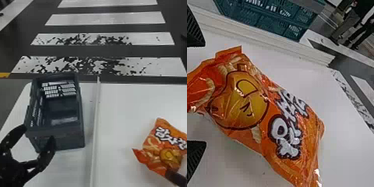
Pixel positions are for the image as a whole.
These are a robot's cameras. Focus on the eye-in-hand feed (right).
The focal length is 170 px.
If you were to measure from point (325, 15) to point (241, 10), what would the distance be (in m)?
6.791

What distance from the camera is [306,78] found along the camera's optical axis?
19.65 inches

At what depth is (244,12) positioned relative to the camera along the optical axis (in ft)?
1.433

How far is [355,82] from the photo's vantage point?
3.159 m

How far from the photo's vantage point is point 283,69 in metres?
0.459

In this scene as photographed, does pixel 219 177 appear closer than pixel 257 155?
Yes

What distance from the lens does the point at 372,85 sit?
11.994ft

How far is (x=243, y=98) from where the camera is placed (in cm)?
19.3

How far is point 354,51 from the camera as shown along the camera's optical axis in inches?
192.51

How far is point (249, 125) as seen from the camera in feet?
0.632

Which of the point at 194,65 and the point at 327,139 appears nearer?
the point at 194,65

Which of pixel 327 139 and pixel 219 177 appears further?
pixel 327 139

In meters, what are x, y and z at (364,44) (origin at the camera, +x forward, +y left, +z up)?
(6.428, -3.086, 1.821)

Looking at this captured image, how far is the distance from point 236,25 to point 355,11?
4.221m

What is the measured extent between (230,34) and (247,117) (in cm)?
29.8

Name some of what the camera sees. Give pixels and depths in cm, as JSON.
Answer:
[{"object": "single orange snack bag", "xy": [247, 101], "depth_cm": 19.3}]

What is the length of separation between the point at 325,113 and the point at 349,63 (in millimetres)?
3680

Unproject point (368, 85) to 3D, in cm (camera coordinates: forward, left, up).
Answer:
(349.7, -175.0, 16.4)
